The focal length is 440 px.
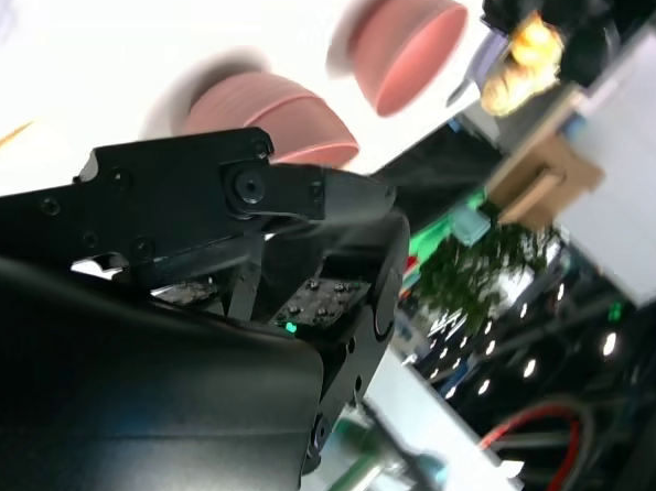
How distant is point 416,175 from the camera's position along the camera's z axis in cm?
102.0

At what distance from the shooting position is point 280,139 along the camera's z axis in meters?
0.27

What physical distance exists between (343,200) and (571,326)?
5.20 meters

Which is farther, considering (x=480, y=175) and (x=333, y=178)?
(x=480, y=175)

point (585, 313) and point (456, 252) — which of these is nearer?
point (456, 252)

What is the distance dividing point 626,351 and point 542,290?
3.115 feet

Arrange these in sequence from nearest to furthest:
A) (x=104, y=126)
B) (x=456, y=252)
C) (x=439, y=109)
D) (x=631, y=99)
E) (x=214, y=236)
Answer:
(x=214, y=236), (x=104, y=126), (x=439, y=109), (x=631, y=99), (x=456, y=252)

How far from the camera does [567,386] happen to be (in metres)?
4.38

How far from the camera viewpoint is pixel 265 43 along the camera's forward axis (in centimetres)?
31.3

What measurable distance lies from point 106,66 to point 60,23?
0.116 feet

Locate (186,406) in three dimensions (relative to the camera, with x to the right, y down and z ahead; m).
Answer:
(-0.020, 0.023, 0.063)

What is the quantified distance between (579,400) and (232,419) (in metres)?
4.93

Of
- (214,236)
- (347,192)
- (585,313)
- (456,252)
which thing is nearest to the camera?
(214,236)

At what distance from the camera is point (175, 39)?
0.26m

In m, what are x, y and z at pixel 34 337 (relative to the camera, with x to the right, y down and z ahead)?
(-0.036, 0.011, 0.053)

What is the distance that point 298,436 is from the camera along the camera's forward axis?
0.270ft

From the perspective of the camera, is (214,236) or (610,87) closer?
(214,236)

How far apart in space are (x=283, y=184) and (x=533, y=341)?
532.5cm

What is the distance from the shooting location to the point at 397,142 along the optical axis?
2.367 feet

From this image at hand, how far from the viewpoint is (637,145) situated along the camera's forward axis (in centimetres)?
193.9

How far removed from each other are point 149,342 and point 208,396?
1.2cm

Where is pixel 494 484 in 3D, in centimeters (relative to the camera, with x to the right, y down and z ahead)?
(73.6, 106.1, 189.8)

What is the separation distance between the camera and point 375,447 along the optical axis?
159.6 cm
